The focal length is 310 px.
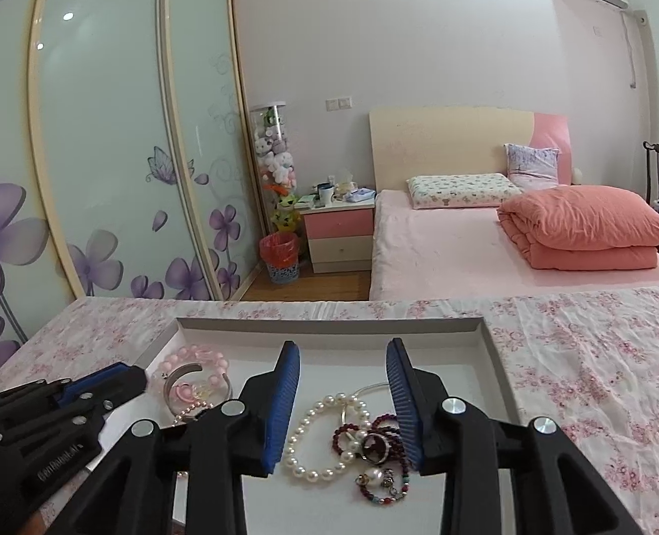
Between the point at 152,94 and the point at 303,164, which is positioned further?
the point at 303,164

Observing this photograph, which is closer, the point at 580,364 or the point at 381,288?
the point at 580,364

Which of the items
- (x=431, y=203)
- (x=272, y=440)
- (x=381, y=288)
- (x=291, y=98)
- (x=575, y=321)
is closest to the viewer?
(x=272, y=440)

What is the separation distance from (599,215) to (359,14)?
192.1 cm

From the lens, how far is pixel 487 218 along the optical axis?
139.5cm

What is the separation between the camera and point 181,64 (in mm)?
1262

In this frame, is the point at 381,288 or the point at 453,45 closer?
the point at 381,288

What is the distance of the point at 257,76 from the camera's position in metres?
1.905

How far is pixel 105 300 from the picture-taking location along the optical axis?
0.476m

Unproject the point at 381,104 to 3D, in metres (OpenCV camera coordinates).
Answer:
(0.341, -1.106, 1.870)

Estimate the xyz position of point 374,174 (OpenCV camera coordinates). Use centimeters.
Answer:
(31.4, -65.5, 208.6)

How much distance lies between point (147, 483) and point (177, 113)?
1.642 metres

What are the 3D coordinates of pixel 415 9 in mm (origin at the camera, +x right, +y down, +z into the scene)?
(559, -1777, 1511)

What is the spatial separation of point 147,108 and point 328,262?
4.702 feet

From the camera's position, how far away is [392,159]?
194.2cm

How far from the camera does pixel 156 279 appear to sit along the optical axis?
1.231 meters

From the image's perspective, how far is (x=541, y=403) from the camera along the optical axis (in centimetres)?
18.6

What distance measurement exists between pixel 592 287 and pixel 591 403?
2.949 ft

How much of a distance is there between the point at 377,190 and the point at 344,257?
50.9 centimetres

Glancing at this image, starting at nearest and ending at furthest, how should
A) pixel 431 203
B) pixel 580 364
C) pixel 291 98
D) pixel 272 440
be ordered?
pixel 272 440 < pixel 580 364 < pixel 431 203 < pixel 291 98

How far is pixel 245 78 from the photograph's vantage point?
1.918m

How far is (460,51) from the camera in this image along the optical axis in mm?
1592

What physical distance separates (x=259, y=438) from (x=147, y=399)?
0.259m
